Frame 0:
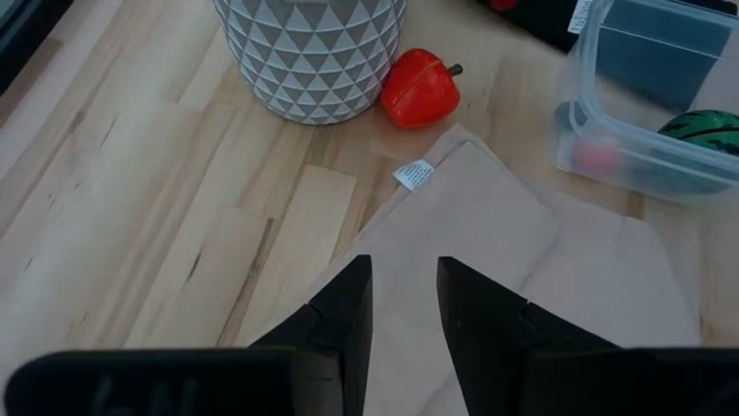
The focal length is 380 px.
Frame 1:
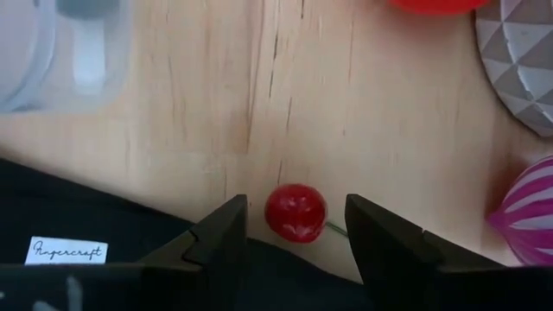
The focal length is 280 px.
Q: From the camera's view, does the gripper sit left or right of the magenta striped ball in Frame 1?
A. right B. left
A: B
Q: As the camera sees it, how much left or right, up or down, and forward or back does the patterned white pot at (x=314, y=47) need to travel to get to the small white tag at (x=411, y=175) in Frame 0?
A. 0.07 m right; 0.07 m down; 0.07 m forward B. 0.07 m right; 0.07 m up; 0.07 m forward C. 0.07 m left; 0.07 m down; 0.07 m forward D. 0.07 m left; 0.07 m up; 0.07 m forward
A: A
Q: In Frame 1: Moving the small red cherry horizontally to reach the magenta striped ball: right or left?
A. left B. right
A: B
